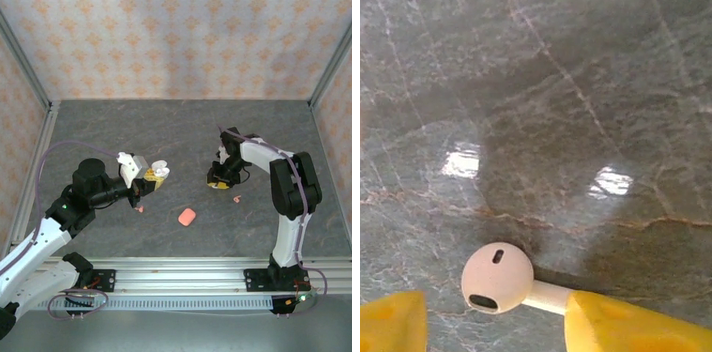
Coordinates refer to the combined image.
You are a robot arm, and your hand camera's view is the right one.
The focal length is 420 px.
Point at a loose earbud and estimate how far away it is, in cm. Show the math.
Location: (497, 278)
Edge pixels: (515, 246), (515, 306)
Size in the image = 306 - 246 = 60 px
Physical size ≈ 1.3 cm
Depth = focal length * physical size / size in the image = 420 * 1.3 / 60 = 9.1 cm
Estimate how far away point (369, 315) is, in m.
0.077
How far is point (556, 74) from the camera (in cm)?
7.3
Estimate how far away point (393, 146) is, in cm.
9.6
